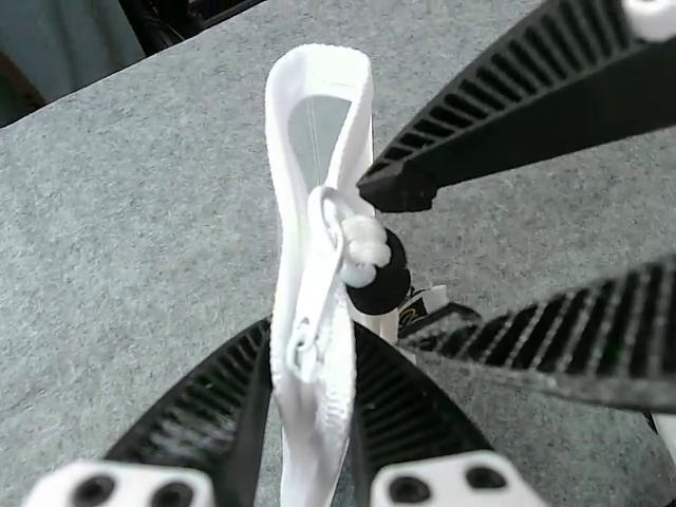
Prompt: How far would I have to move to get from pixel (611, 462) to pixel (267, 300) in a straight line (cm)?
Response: Estimated: 23 cm.

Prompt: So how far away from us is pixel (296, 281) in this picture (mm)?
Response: Approximately 114 mm.

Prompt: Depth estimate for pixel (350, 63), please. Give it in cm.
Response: 14 cm or so.

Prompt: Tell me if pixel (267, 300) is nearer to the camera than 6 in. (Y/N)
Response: N

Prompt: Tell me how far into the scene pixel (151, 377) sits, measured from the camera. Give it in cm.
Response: It's roughly 33 cm from the lens.

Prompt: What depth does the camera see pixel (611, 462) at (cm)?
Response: 27 cm.

